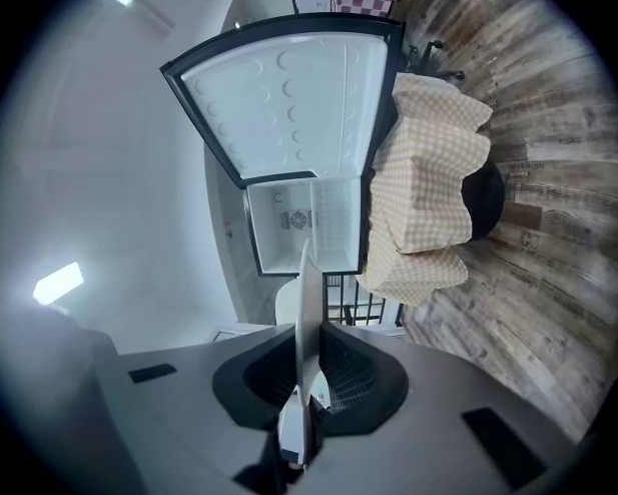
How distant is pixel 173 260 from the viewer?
185.1 centimetres

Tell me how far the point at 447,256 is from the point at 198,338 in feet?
8.224

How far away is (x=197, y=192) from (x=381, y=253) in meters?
1.945

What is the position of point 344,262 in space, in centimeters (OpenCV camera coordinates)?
(16.2, 6.7, 68.9)

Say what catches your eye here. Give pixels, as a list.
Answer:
- plate (304, 293)

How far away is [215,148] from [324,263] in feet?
1.952

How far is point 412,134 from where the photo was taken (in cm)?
24.0

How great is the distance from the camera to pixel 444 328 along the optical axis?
88.0 cm

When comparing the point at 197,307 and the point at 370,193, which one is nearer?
the point at 370,193

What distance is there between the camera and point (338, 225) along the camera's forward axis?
775 mm

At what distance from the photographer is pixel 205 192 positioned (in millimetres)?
1467

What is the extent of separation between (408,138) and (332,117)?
0.176 metres

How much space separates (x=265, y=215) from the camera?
69.0cm

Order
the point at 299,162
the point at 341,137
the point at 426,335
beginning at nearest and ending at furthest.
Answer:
1. the point at 341,137
2. the point at 299,162
3. the point at 426,335

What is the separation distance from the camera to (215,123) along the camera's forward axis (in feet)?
0.920

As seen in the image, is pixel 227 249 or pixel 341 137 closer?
pixel 341 137

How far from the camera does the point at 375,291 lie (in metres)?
0.570

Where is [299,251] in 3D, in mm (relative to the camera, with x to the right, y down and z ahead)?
(-50, 20, 842)
